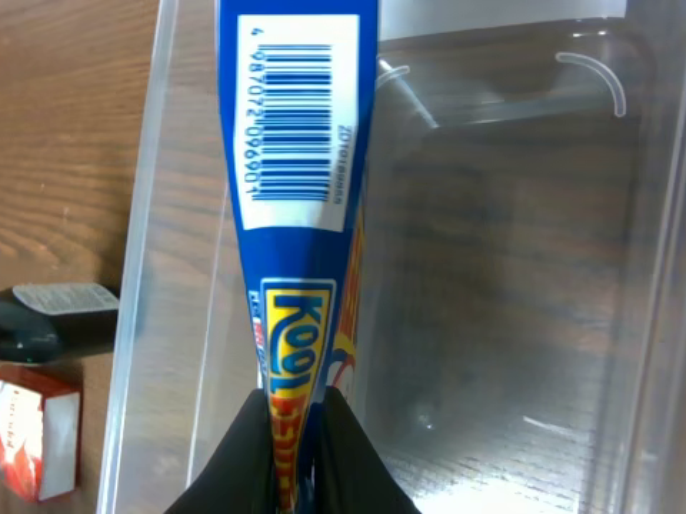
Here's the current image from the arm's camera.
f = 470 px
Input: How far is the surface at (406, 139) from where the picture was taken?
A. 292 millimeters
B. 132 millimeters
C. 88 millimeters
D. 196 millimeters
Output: D
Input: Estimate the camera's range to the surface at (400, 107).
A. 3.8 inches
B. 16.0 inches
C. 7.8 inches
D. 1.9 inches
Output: C
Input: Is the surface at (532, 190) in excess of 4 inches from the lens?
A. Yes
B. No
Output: A
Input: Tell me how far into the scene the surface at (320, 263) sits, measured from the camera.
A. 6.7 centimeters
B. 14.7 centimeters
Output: A
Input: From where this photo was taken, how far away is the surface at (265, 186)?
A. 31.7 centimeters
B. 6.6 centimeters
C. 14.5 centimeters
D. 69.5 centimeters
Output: B
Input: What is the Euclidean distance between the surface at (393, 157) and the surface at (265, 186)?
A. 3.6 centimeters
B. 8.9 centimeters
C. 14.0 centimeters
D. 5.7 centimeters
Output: C
